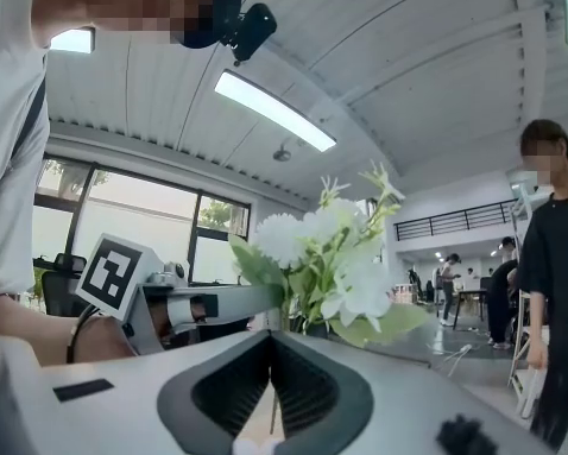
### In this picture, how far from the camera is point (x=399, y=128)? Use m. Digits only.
1.78

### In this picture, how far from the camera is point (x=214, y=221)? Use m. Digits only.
2.87

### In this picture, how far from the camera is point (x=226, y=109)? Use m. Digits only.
1.69

